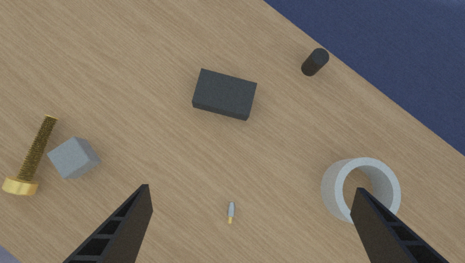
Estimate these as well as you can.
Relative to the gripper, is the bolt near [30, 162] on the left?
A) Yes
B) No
A)

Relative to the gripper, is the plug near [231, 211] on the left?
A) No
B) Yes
B)

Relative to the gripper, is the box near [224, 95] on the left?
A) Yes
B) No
A)

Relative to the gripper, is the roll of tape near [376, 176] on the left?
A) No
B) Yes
A)

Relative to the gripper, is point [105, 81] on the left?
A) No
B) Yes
B)

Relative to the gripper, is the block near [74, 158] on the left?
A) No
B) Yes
B)

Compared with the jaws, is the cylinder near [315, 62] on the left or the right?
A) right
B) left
A)

